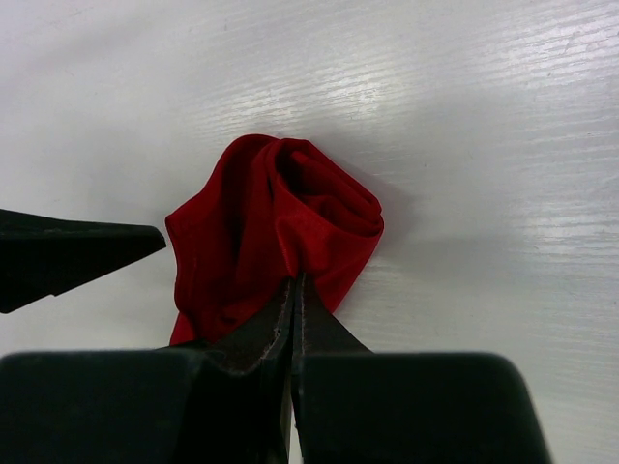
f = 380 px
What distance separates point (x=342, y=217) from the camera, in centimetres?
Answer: 15.1
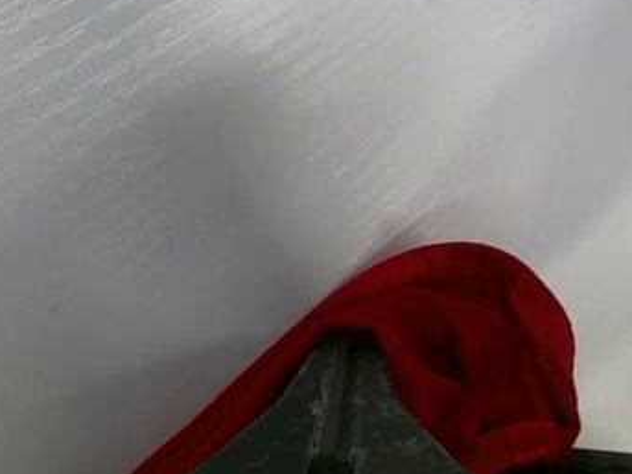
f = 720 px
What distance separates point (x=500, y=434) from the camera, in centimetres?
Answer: 14.2
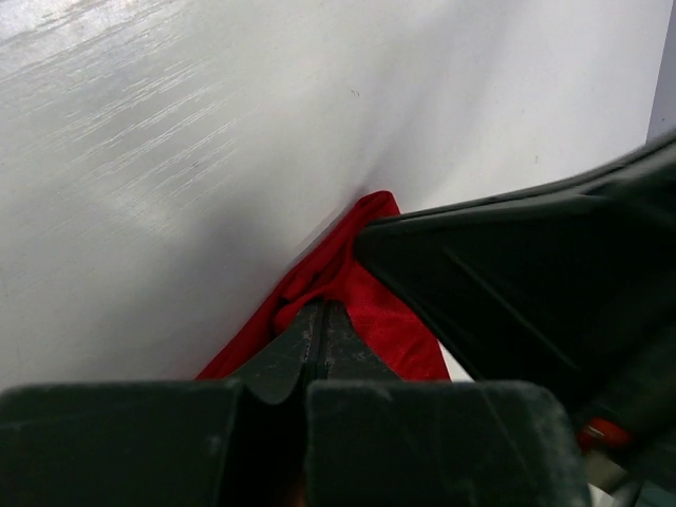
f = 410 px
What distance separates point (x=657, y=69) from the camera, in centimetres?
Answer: 42.3
